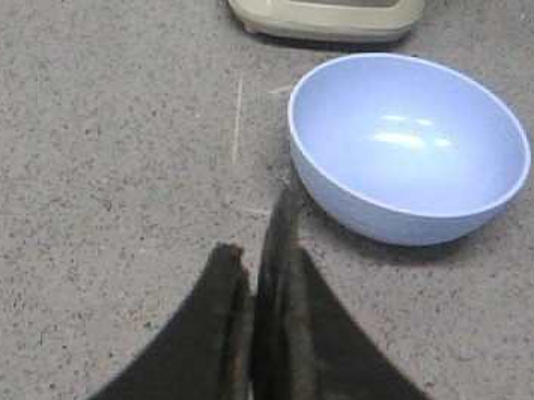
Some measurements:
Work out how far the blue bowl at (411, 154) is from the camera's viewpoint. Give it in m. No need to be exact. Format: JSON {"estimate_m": 0.45}
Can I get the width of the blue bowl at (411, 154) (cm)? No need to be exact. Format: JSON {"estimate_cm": 13}
